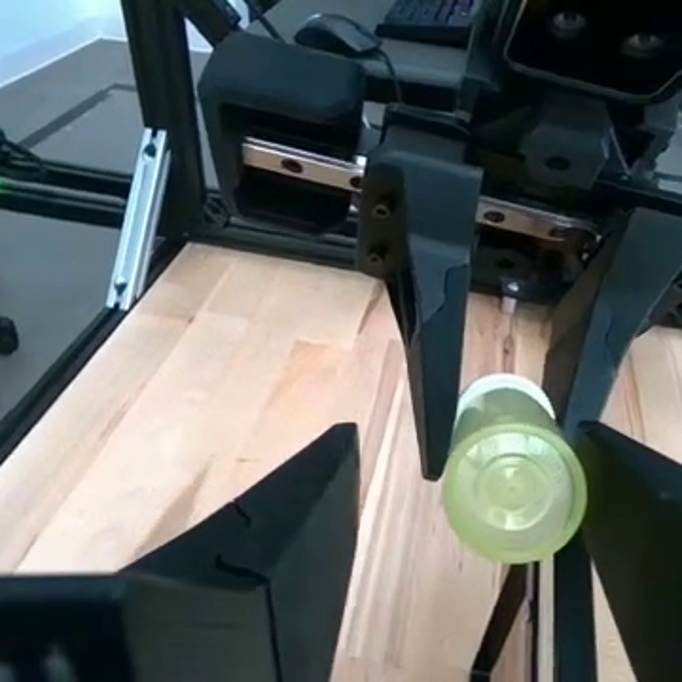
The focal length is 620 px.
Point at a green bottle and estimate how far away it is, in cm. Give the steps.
Position in the image: (512, 472)
Edges: (446, 467), (580, 467)
Apparent size = 580 - 446 = 134 px
Real size ~ 1.9 cm
Depth = focal length * real size / apparent size = 620 * 1.9 / 134 = 8.8 cm
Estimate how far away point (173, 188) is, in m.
0.549
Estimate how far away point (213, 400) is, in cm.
44.1
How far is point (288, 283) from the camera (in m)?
0.555
